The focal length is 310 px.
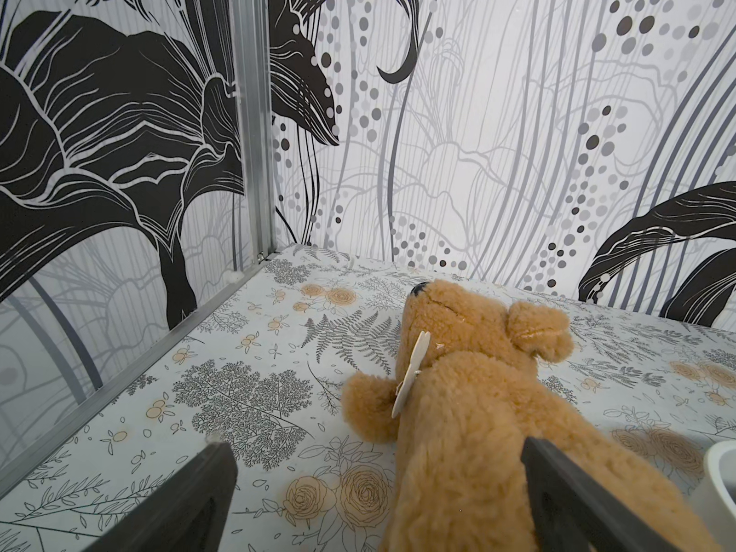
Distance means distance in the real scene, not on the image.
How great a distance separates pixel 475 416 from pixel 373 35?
17.77 inches

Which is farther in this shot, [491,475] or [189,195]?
[189,195]

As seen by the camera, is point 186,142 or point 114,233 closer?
point 114,233

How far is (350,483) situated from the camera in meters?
0.216

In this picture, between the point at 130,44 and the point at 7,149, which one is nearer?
the point at 7,149

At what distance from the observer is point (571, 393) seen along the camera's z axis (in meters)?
0.312

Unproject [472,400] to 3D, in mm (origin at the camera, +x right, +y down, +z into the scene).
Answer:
(46, 51, 135)

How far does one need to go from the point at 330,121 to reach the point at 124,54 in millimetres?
244

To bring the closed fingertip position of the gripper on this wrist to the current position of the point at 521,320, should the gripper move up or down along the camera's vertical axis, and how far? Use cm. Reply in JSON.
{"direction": "up", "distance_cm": 2.2}

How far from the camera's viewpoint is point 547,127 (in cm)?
40.8

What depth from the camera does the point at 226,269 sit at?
48.5 cm

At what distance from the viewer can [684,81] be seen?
35.8 cm

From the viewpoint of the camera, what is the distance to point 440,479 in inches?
3.99

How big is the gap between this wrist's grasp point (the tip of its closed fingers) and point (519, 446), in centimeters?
5.6

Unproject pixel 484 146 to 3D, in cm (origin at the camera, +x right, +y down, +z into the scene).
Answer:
(16.3, -17.0, 43.2)

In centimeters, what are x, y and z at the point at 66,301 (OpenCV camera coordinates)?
(-26.5, 2.1, 27.6)

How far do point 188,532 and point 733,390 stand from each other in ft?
1.769

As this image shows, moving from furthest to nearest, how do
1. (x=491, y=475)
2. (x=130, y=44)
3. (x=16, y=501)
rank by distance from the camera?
(x=130, y=44) → (x=16, y=501) → (x=491, y=475)

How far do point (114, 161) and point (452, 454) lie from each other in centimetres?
36.3

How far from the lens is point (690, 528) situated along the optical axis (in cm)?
11.4

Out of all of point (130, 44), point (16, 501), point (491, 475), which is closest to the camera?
point (491, 475)

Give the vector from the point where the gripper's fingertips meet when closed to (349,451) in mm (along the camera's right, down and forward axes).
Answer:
(-15, 74, 140)

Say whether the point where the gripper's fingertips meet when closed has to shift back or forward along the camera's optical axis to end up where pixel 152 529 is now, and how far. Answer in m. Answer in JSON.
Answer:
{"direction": "back", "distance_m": 0.032}

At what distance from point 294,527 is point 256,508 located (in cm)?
2.7

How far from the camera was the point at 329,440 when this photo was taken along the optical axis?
0.790ft

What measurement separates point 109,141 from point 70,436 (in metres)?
0.233

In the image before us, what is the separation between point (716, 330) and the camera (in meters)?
0.446
